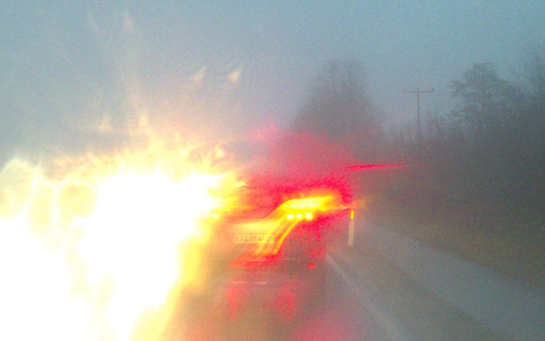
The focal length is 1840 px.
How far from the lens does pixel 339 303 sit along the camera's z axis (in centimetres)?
2105

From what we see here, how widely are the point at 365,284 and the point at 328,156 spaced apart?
1.53m

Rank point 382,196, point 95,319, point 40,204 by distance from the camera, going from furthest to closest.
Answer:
1. point 382,196
2. point 40,204
3. point 95,319

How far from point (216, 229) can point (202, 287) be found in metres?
0.69

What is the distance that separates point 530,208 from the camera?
48.6 meters

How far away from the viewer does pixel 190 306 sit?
69.1 feet

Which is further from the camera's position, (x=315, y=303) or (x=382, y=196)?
(x=382, y=196)

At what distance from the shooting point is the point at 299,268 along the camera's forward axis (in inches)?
824

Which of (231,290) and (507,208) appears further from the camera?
(507,208)

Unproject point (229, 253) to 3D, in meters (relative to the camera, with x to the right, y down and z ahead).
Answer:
(-0.49, 0.95, 21.15)

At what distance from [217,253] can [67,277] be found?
4626 millimetres

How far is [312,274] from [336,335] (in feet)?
2.52

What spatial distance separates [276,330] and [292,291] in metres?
0.49

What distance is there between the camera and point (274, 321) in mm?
24073

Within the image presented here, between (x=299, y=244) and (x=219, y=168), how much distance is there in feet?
4.13

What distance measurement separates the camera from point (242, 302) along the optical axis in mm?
21175

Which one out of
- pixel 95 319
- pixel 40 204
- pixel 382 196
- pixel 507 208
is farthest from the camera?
pixel 507 208

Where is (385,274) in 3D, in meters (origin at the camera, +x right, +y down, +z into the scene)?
(1.30, 1.19, 21.03)

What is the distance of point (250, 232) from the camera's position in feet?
69.1

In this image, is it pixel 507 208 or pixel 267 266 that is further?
pixel 507 208

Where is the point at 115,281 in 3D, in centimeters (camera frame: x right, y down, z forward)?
(-179, 126, 2102)

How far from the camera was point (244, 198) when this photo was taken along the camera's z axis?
69.1 ft

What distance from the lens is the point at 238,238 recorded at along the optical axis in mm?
21007
